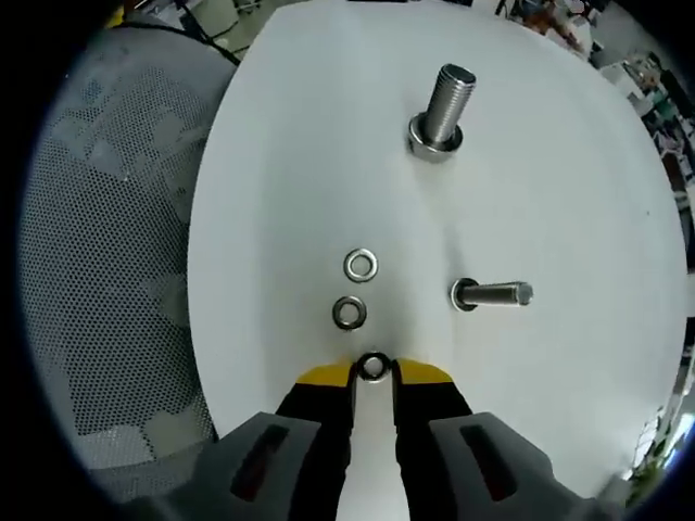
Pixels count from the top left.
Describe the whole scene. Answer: A gripper with yellow-tipped fingers is holding a small metal ring over a white surface. Other metal hardware rests on the surface, including rings and threaded pieces. A grey mesh surface is on the left, and a cluttered room shows at the edges.
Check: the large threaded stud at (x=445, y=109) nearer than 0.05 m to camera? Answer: No.
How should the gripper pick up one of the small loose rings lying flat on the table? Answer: Pinch its outer edges gently.
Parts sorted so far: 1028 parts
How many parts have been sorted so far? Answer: So far, 1028 parts have been sorted.
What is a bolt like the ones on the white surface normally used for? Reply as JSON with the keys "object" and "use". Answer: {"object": "bolt", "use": "fastening parts together"}
